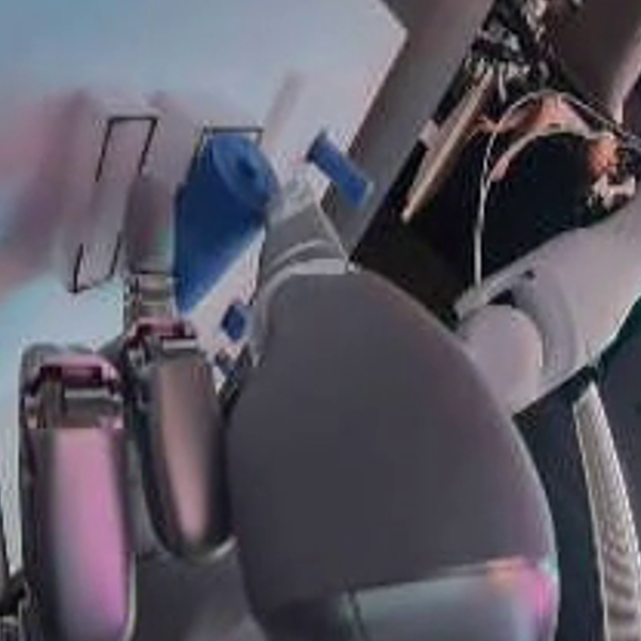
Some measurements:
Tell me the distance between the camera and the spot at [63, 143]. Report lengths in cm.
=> 9.5 cm
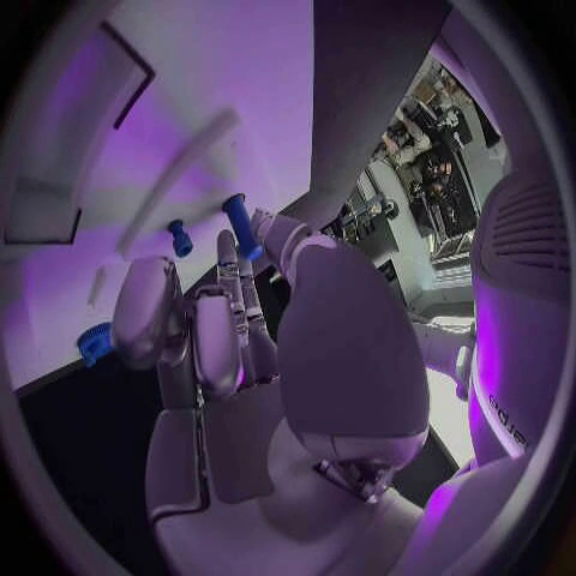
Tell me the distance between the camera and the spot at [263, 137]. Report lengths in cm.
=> 8.8 cm
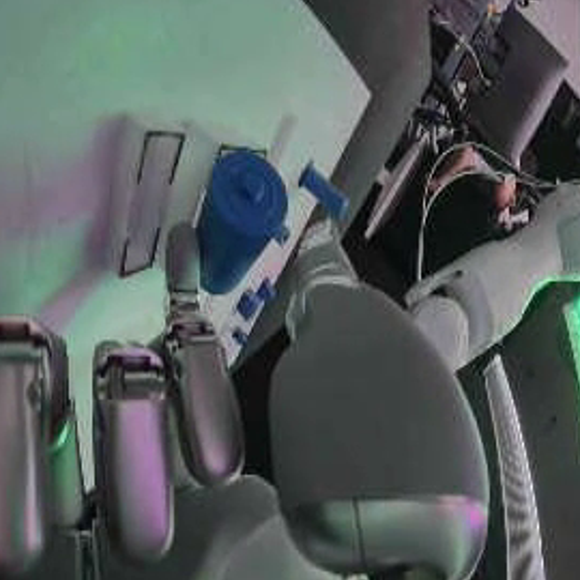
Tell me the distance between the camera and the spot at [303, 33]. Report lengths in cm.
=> 13.9 cm
